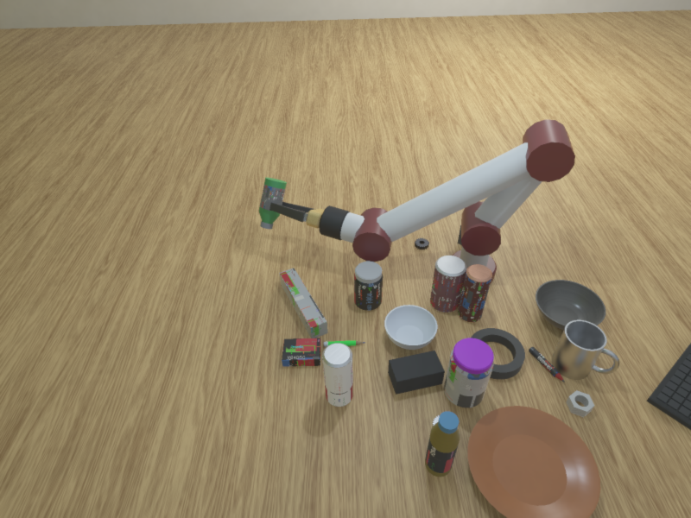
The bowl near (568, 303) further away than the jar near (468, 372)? yes
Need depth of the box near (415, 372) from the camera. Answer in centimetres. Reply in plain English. The range from the camera to the box near (415, 372) is 89.9 centimetres.
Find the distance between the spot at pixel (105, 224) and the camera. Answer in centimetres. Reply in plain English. The distance between the lens and the spot at pixel (105, 224) is 134.3 centimetres.
